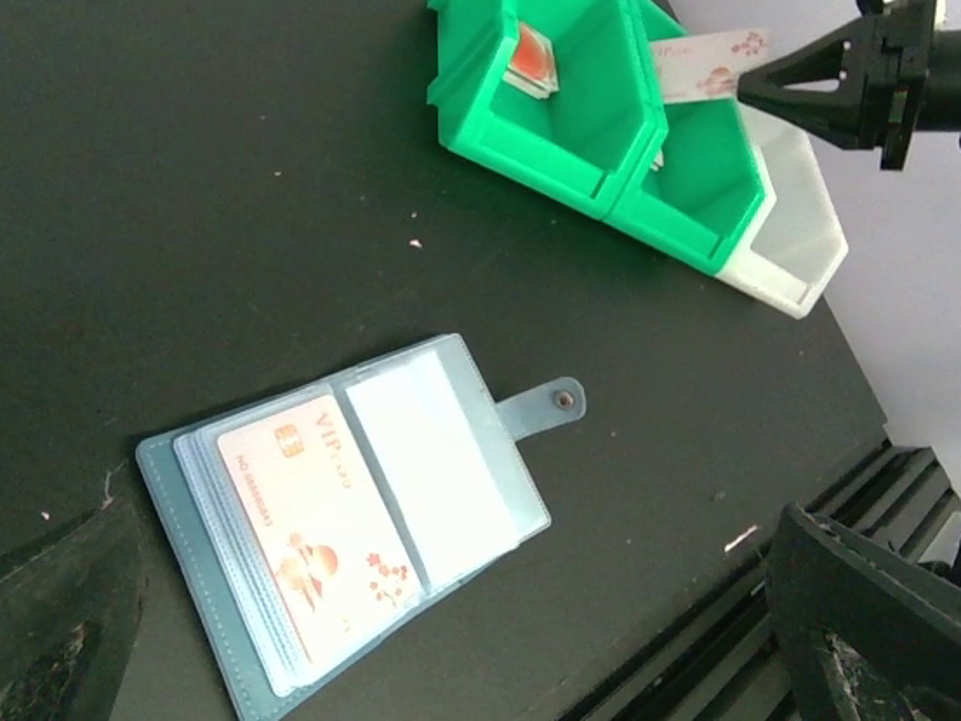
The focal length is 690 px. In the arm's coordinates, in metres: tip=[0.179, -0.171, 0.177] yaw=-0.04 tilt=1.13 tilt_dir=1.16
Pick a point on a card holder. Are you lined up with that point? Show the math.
Card holder: pixel (457, 496)
Where the gripper would land if lowered vertically: (132, 643)
Error right in the picture ≈ 0.114 m
Error up in the picture ≈ 0.065 m
Picture right, in the arm's axes = (cos(yaw), sin(yaw)) = (cos(-0.04), sin(-0.04)) = (0.999, -0.040)
Picture up, in the arm's axes = (-sin(yaw), cos(yaw)) = (0.040, 0.999)
Move = error right × picture right + error up × picture up = 0.114 × (0.999, -0.040) + 0.065 × (0.040, 0.999) = (0.116, 0.060) m
Goal = tip + move = (0.179, -0.171) + (0.116, 0.060) = (0.295, -0.111) m
Length of the move = √(0.116² + 0.060²) = 0.131 m
Lined up (within 0.02 m)? 0.131 ≥ 0.02, so no
